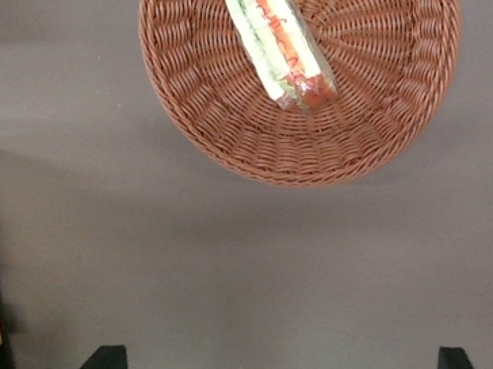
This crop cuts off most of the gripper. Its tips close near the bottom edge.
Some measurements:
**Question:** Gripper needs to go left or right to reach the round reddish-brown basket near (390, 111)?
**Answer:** Confirmed: right.

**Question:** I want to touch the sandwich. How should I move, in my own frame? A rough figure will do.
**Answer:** Go 2 cm left, 13 cm up and 30 cm forward.

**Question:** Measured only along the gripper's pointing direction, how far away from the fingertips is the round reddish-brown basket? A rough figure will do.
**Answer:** About 38 cm, forward only.

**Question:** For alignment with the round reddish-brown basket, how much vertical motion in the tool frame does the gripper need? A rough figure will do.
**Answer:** Jog 7 cm up.

